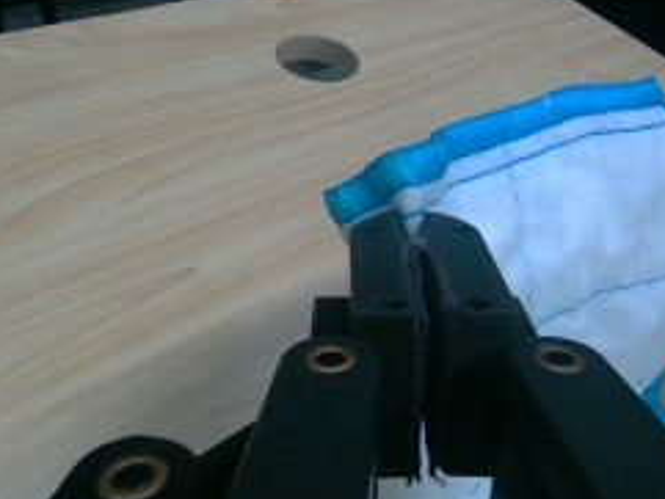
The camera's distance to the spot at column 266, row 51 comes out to thirty-five centimetres.
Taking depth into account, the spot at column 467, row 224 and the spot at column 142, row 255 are eighteen centimetres apart.
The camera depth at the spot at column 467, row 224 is ten centimetres.
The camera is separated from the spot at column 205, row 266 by twenty-four centimetres.
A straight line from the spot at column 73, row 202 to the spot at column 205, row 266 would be six centimetres long.
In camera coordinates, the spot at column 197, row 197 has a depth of twenty-seven centimetres.
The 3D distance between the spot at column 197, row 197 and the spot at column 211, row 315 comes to six centimetres.
